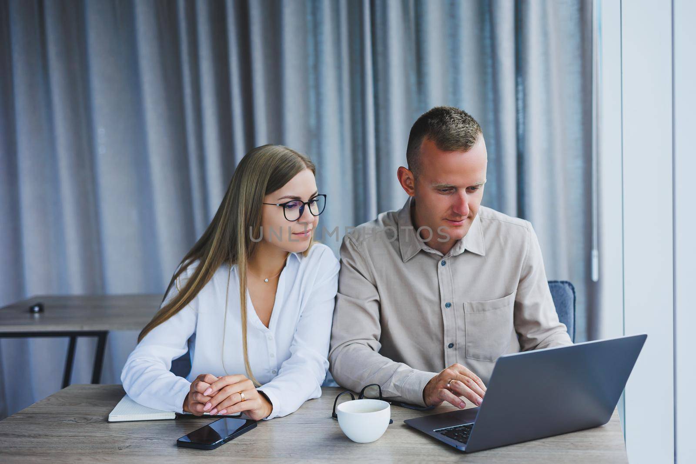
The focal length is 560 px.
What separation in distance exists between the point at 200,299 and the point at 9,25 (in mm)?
2406

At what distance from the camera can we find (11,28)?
295 cm

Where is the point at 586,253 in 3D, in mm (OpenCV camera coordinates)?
(1074, 98, 2520)

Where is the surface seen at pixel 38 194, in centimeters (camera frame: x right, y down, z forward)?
(-169, -20, 306)

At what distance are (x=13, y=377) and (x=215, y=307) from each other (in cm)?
224

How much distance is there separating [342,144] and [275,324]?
1.44 m

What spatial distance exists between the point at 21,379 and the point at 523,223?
284cm

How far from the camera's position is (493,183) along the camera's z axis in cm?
260

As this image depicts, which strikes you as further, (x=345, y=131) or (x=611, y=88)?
(x=345, y=131)

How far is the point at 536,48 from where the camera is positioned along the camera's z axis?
247cm

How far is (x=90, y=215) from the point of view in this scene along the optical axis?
3.07 meters

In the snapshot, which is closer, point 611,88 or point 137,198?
point 611,88

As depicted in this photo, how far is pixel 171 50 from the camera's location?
9.60 feet

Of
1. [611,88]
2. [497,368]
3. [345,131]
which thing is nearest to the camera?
[497,368]

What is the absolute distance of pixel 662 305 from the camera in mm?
1757

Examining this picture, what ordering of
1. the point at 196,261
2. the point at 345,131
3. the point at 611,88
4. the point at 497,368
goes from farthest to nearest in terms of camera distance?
the point at 345,131
the point at 611,88
the point at 196,261
the point at 497,368

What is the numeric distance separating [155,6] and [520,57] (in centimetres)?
185

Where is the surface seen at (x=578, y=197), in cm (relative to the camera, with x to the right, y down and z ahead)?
(103, -15, 252)

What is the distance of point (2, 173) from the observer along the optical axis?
10.1 ft

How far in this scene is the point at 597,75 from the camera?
246 cm

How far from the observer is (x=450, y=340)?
1554mm

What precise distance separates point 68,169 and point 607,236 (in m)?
2.73

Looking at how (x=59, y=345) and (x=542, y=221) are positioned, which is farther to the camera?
(x=59, y=345)
